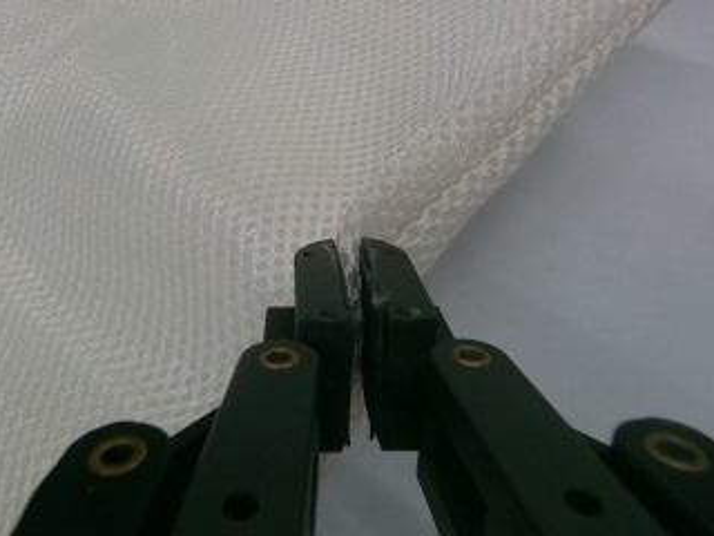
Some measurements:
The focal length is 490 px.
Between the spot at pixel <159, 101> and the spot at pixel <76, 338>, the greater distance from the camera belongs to the spot at pixel <159, 101>.
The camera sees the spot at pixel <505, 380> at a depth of 6.9 centimetres.
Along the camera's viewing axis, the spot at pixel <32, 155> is 18.0 centimetres out.
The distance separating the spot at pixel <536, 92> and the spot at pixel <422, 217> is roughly 4.7 centimetres.
